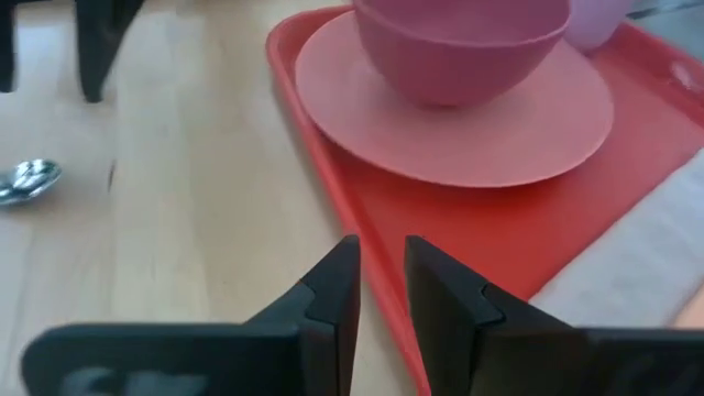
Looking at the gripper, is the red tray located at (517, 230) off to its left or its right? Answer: Right, no doubt.
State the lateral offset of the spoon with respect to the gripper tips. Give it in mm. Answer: Something like 209mm left.
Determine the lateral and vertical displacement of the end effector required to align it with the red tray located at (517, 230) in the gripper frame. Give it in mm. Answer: You'd move 94mm right and 42mm down.
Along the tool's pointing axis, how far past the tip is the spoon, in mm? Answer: Something like 110mm.
